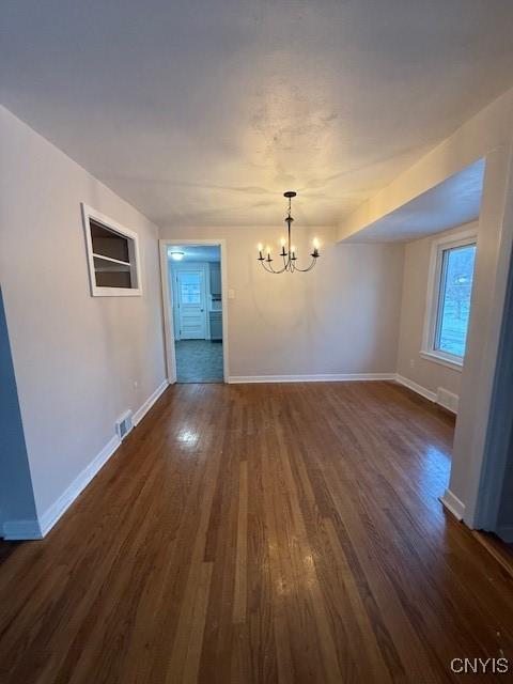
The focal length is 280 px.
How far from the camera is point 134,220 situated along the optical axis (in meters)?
3.08

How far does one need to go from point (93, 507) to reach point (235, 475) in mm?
964

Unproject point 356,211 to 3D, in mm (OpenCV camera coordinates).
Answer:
(1172, -1535, 3250)

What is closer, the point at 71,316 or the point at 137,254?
the point at 71,316

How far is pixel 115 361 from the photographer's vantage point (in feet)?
8.50

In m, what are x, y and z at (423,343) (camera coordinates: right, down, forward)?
(2.25, 0.02, 3.72)

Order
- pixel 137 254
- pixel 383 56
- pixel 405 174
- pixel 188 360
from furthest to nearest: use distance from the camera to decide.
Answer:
1. pixel 188 360
2. pixel 137 254
3. pixel 405 174
4. pixel 383 56

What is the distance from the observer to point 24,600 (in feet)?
4.13

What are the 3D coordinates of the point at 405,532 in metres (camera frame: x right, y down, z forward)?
(0.86, 1.10, 1.60)

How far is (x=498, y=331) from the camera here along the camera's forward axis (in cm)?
140

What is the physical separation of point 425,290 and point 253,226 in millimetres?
2471

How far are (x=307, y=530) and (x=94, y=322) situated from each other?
2115mm

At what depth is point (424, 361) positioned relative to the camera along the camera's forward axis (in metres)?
3.69

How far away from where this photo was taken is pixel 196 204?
9.71 feet

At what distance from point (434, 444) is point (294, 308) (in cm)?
242

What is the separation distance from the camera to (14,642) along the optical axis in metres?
1.10

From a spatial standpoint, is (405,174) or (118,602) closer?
(118,602)

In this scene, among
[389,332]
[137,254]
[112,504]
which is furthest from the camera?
[389,332]

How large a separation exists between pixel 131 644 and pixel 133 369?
88.9 inches

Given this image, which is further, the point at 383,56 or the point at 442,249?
the point at 442,249

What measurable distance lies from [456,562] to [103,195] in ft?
11.5

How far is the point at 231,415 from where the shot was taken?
3.17 m

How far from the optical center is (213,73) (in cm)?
121
